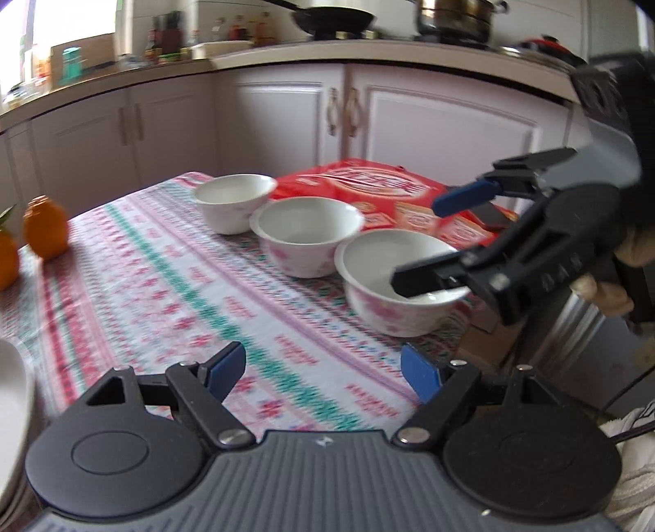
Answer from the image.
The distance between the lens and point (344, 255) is 24.0cm.
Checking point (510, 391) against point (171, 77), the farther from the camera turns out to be point (171, 77).
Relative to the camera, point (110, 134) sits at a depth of 76.9cm.
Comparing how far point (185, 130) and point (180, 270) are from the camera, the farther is point (185, 130).
